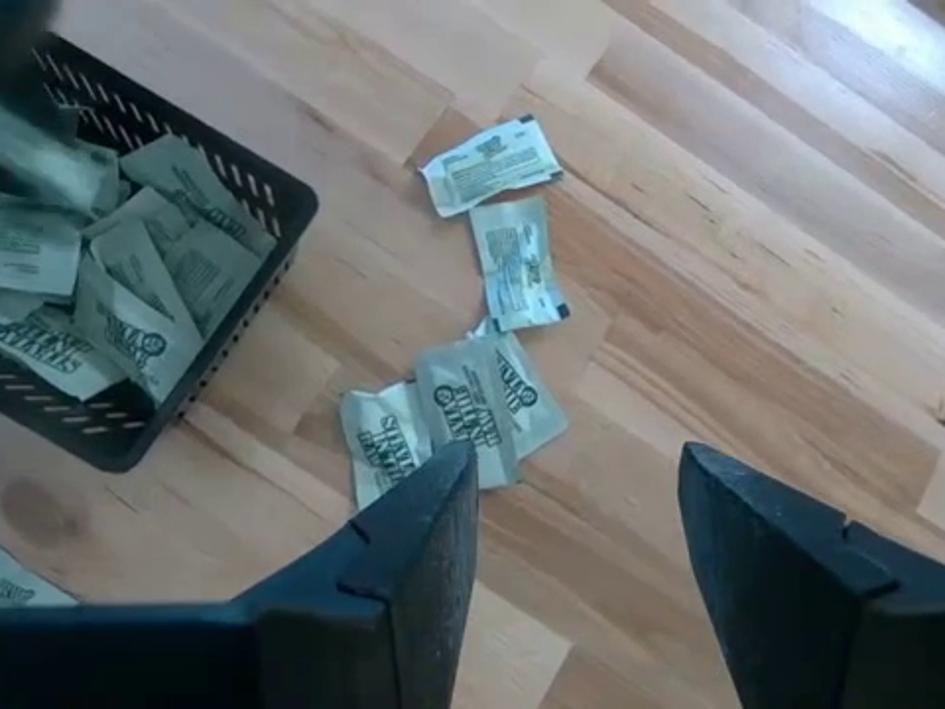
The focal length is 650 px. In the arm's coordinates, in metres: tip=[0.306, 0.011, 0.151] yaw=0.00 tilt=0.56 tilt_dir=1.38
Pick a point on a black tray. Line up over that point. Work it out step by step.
Black tray: at (107, 430)
Spot straight below the gripper: (504, 475)
Offset right in the picture ~ -0.138 m
Offset up in the picture ~ 0.014 m
Picture right, in the arm's axes = (cos(yaw), sin(yaw)) = (cos(0.00), sin(0.00)) = (1.000, 0.000)
Picture up, in the arm's axes = (-sin(yaw), cos(yaw)) = (0.000, 1.000)
Move = offset right * picture right + offset up * picture up = -0.138 * (1.000, 0.000) + 0.014 * (0.000, 1.000) = (-0.138, 0.014) m
Goal = tip + move = (0.306, 0.011) + (-0.138, 0.014) = (0.168, 0.025) m
Length of the move = sqrt((-0.138)**2 + 0.014**2) = 0.139 m
Lined up already (within 0.02 m)? 0.139 >= 0.02, so no
